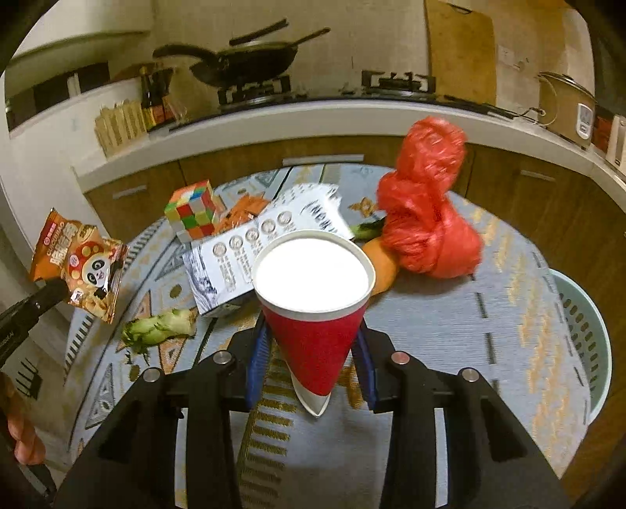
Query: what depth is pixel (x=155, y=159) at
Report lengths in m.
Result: 0.40 metres from the camera.
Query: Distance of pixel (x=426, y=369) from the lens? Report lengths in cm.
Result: It's roughly 7 centimetres from the lens.
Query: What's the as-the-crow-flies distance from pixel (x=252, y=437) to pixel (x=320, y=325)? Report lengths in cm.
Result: Estimated: 11 centimetres.
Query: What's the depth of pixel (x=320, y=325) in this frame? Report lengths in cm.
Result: That's 8 centimetres.
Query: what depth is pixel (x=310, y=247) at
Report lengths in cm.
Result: That's 11 centimetres.
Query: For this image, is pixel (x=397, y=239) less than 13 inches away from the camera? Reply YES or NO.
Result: YES
